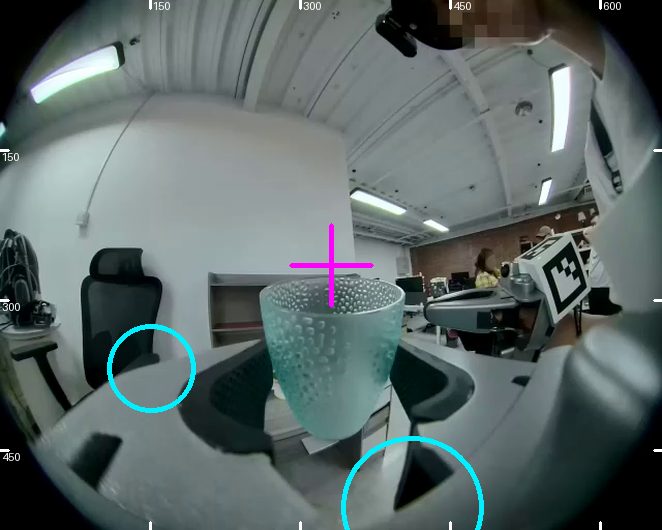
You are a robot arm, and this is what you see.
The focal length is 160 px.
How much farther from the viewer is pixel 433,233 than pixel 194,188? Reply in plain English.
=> Along the optical axis, pixel 433,233 is offset behind pixel 194,188 by 3.715m.
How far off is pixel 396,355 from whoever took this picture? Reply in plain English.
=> The camera sees pixel 396,355 at a depth of 0.071m.
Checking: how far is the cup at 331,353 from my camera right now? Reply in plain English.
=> Measured from the camera, the cup at 331,353 is 0.052m away.
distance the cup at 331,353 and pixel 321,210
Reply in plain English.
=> The segment joining the cup at 331,353 and pixel 321,210 has a length of 1.120m.
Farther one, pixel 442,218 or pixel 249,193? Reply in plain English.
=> Depth comparison of pixel 442,218 and pixel 249,193: the farther is pixel 442,218.
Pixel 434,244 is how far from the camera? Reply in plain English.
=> As far as I can tell, pixel 434,244 is 4.504m from the camera.
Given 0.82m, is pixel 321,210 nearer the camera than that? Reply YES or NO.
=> NO.
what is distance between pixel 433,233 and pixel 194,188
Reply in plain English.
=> A string stretched from pixel 433,233 to pixel 194,188 would measure 5.478m.
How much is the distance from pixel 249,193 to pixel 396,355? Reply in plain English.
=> The straight-line distance between pixel 249,193 and pixel 396,355 is 1.049m.
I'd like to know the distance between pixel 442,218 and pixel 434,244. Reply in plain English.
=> Measured point to point, pixel 442,218 and pixel 434,244 are 1.291m apart.
